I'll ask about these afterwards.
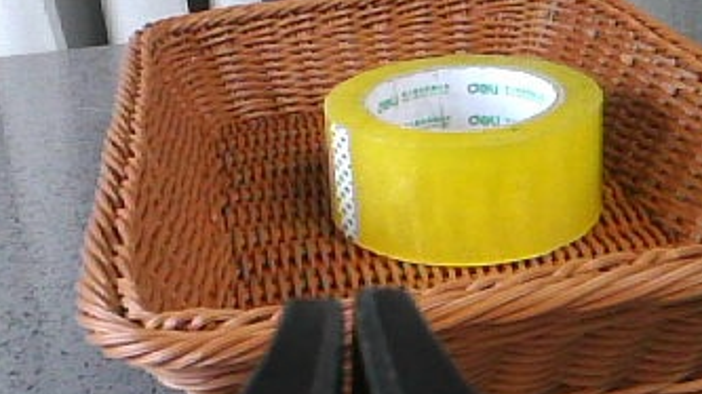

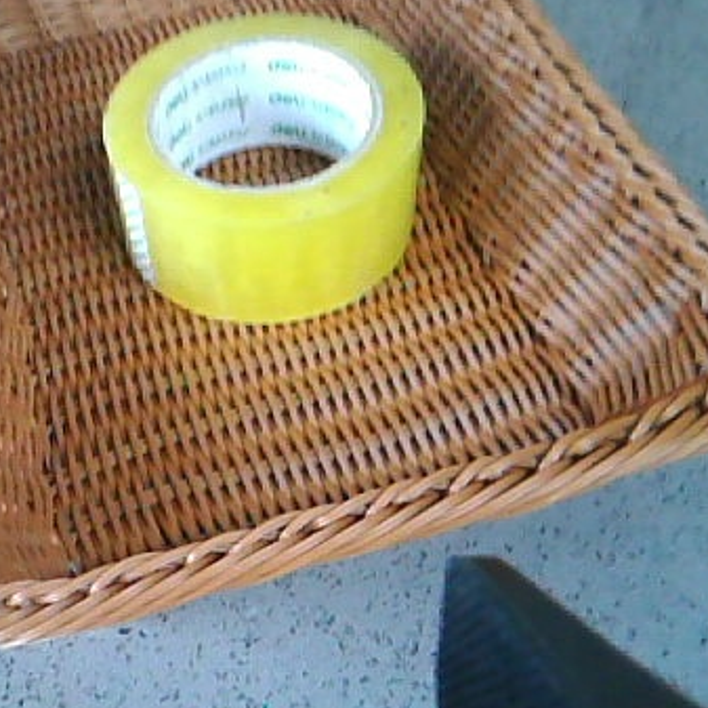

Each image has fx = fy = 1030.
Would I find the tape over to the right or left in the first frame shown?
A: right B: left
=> A: right
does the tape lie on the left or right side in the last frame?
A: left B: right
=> A: left
